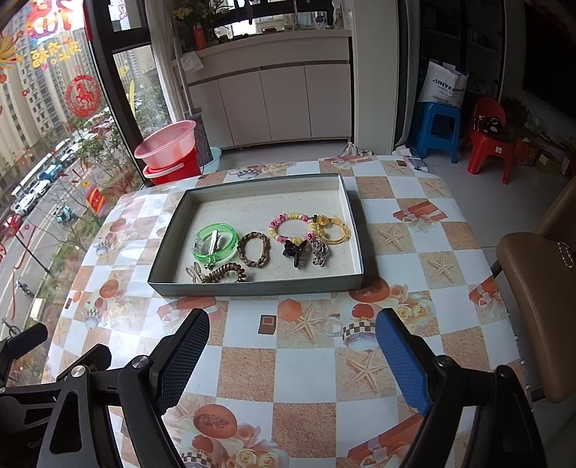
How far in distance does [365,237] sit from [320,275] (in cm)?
9.6

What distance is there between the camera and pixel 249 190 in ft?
1.425

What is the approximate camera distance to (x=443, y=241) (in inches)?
12.71

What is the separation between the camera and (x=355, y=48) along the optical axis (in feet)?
3.448

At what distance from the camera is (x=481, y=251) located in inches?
11.74

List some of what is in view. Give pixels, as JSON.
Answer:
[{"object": "tan chair", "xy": [554, 286]}]

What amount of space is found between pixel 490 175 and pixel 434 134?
54.9cm

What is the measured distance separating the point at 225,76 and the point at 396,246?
1554 millimetres

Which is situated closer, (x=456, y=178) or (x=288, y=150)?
(x=456, y=178)

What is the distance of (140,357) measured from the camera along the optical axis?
7.1 cm

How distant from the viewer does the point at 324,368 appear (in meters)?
0.230

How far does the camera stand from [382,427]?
0.568 ft

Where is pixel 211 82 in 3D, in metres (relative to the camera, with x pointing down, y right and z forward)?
(-1.023, -0.510, 1.340)

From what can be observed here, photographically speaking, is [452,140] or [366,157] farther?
[452,140]

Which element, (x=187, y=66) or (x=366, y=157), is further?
(x=187, y=66)

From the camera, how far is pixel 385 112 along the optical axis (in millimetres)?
1310

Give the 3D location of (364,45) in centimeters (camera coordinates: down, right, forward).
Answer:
(-108.4, 42.8, 101.6)

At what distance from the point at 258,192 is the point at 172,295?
23.4 centimetres
